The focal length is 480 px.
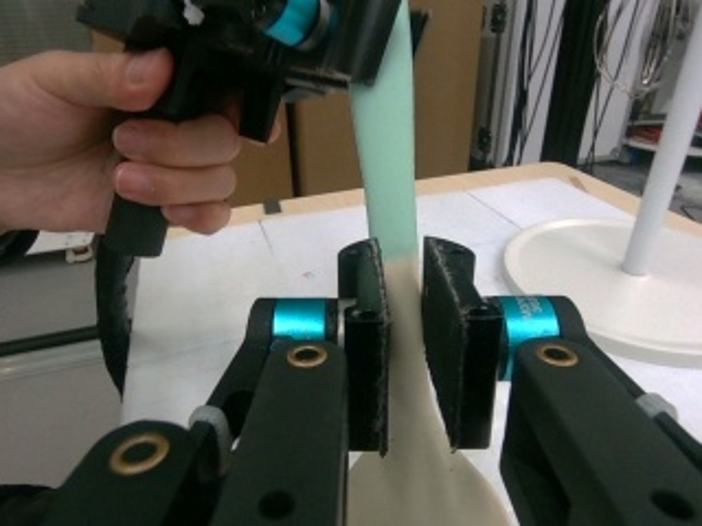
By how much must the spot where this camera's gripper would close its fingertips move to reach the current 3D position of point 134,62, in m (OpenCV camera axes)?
(-0.083, -0.075, 0.050)

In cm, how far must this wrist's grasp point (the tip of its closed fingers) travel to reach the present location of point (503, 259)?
32.6

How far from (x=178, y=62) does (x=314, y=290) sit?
250 millimetres

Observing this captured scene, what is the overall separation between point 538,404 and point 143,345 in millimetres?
332

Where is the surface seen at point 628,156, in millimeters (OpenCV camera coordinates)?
(1470, -564, 2502)

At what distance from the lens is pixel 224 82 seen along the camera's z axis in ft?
0.611

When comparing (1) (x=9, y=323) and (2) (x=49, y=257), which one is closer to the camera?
(1) (x=9, y=323)

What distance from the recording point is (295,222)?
1.688 ft

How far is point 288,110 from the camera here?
1.748 m

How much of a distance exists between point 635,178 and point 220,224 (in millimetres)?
2630

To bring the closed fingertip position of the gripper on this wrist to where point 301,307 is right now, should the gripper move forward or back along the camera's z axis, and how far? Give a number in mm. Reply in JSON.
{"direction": "back", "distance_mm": 26}

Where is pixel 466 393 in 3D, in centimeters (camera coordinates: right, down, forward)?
(1.9, 2.1, 7.8)

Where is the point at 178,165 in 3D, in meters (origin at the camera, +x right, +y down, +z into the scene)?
(-0.067, -0.038, 0.185)

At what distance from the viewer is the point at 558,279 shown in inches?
15.05

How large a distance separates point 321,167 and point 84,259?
93.7cm

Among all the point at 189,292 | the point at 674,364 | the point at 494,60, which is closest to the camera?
the point at 674,364

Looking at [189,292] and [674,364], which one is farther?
[189,292]

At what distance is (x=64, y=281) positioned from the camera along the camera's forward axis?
5.281ft

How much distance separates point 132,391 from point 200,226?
15.4 centimetres

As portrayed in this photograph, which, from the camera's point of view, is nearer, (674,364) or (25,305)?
(674,364)

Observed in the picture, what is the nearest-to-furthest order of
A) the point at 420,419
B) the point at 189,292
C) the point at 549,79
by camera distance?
the point at 420,419 < the point at 189,292 < the point at 549,79

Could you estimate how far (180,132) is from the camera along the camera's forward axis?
17.9 centimetres

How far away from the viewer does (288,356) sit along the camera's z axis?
0.068 metres

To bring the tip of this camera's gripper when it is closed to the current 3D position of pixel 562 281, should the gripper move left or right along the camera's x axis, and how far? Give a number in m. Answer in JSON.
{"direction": "right", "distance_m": 0.160}

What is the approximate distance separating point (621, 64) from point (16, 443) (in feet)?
8.045

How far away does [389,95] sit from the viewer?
0.367 feet

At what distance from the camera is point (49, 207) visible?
215 mm
